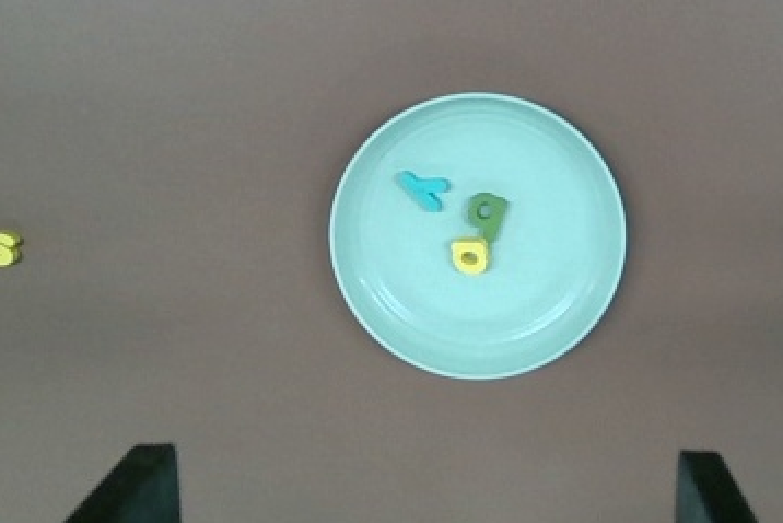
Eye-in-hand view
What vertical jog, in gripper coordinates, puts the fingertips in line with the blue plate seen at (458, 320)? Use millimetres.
102 mm down
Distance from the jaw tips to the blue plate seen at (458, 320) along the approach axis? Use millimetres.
424 mm
